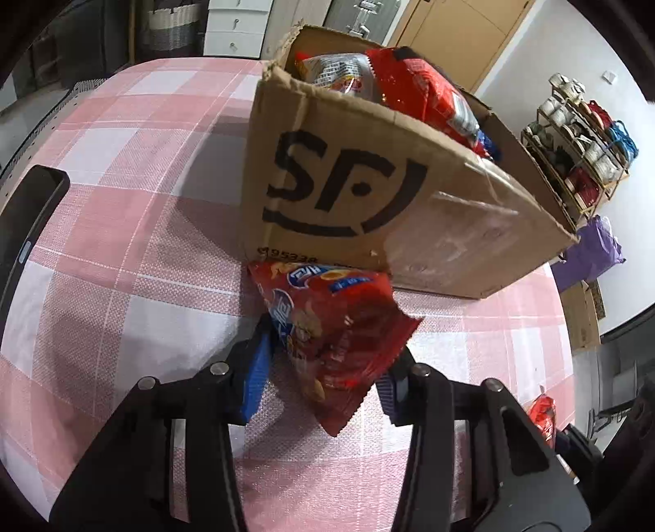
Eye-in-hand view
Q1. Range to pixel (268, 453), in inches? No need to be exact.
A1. 4

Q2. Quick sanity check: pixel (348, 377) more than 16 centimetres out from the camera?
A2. no

